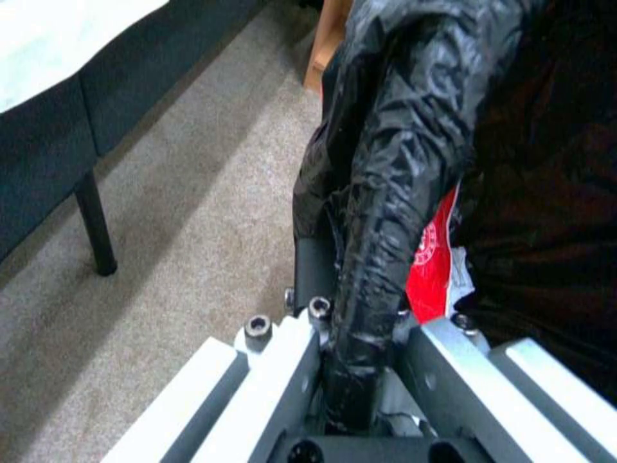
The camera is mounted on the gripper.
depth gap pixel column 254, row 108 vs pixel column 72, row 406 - 382 millimetres.
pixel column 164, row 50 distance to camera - 390 millimetres.
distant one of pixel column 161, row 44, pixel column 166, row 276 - Pixel column 166, row 276.
